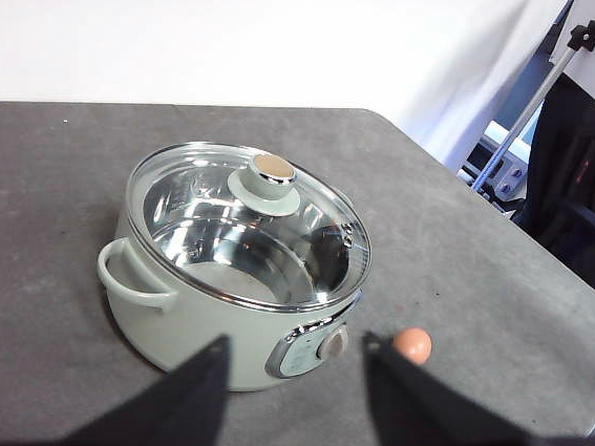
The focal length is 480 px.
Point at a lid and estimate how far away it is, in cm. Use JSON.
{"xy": [307, 251], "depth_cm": 53.8}
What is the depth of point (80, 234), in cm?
54.3
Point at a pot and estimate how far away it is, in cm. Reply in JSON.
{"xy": [236, 246], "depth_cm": 56.5}
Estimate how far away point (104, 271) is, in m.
0.358
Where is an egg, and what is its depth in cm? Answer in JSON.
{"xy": [412, 345], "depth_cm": 54.4}
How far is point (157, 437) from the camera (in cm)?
8.1
